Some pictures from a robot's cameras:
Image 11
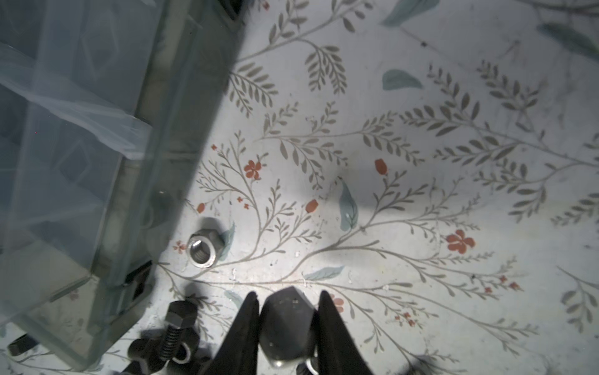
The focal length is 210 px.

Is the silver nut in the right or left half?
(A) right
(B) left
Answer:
B
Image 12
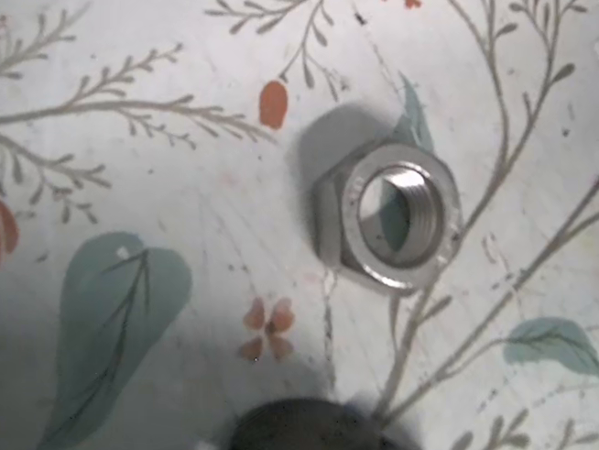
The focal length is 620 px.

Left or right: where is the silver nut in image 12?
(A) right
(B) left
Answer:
A
